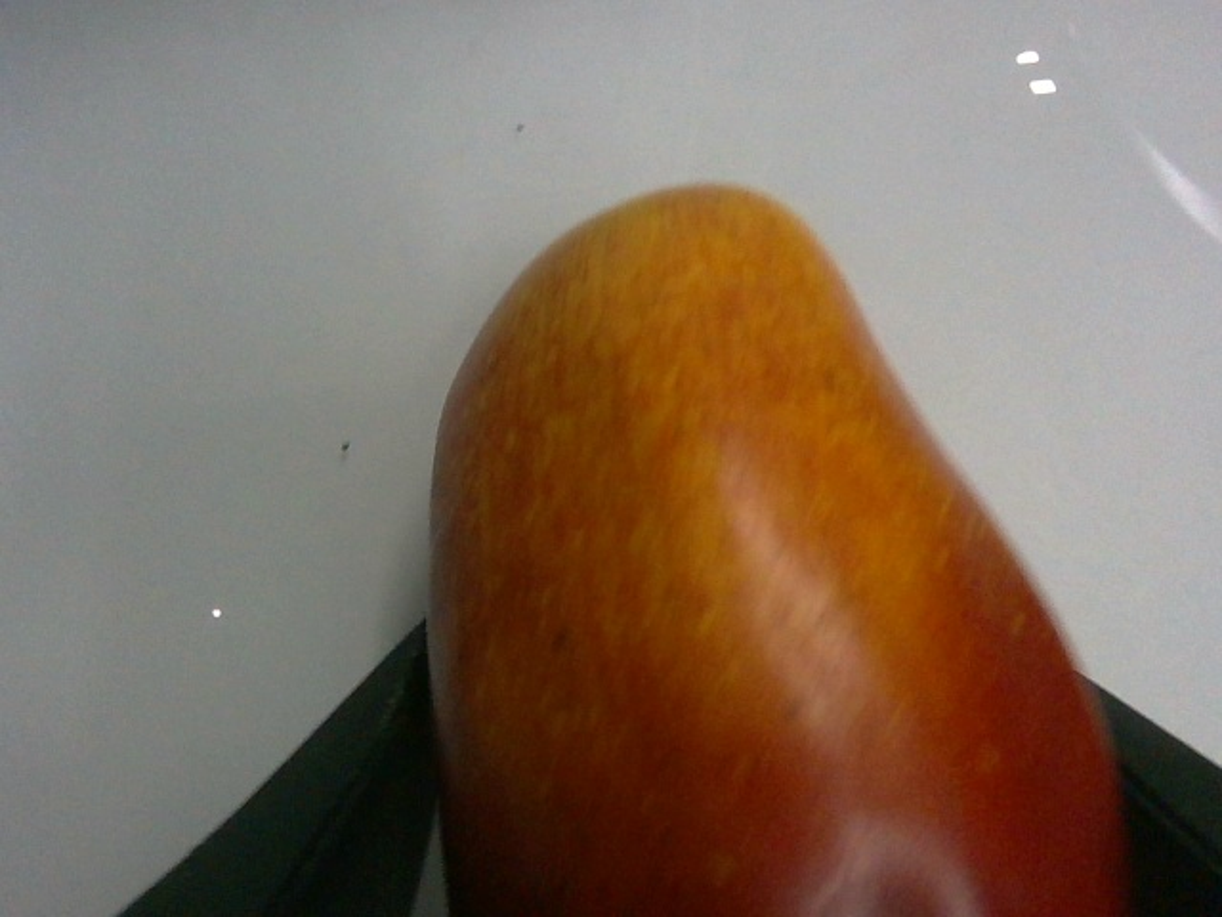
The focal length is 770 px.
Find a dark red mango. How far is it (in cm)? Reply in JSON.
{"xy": [745, 595], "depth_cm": 5.9}
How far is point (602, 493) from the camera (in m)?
0.064
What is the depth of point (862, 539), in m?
0.063
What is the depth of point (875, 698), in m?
0.058
